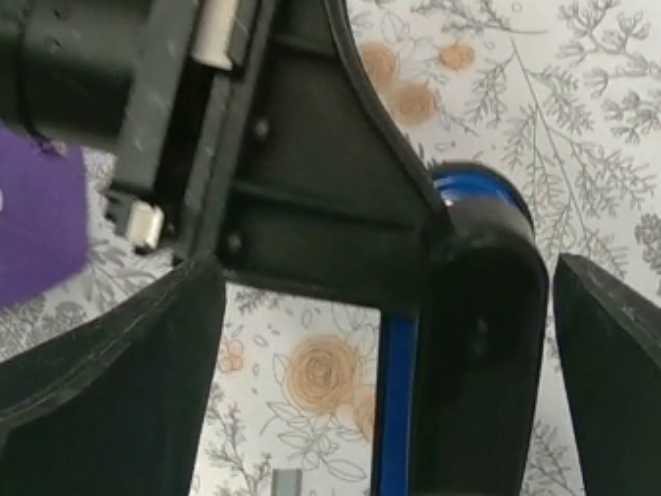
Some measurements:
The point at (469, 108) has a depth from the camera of 429 mm.
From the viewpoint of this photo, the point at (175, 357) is 121 mm away.
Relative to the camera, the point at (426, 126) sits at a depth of 433 mm.
